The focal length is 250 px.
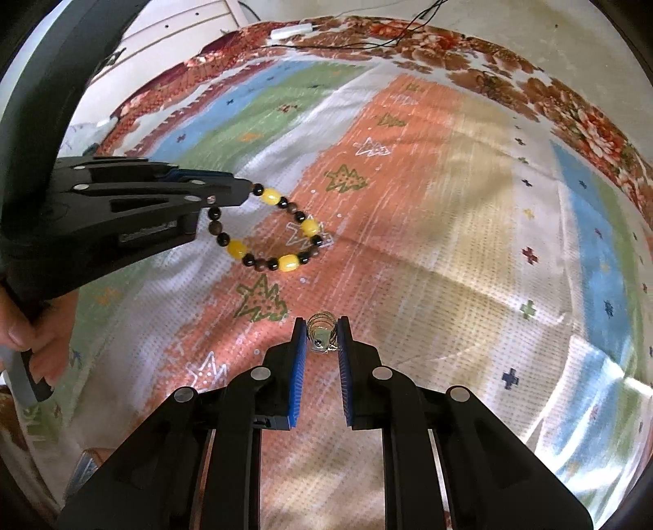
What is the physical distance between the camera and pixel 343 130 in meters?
0.268

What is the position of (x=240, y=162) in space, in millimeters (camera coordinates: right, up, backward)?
(-93, 115, -248)

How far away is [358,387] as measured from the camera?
74 mm

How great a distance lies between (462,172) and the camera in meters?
0.226

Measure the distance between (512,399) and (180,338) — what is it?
0.813ft

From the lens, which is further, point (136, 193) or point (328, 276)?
point (328, 276)

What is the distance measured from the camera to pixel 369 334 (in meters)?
0.159

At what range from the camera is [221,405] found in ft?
0.198

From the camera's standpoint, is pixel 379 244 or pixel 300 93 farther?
pixel 300 93

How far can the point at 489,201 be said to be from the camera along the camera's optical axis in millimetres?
204

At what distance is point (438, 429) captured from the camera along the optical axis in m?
0.060

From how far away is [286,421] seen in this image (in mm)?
64

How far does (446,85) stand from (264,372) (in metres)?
0.532

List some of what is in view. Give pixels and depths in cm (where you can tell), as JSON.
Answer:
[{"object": "tag", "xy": [320, 332], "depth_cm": 11.9}, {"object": "bracelet", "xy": [278, 232]}]

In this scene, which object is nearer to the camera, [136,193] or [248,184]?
[136,193]

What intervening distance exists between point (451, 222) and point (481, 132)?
20.1 centimetres

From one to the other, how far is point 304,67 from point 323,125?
270mm

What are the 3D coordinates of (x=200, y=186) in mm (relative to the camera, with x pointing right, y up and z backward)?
(-63, 41, -112)
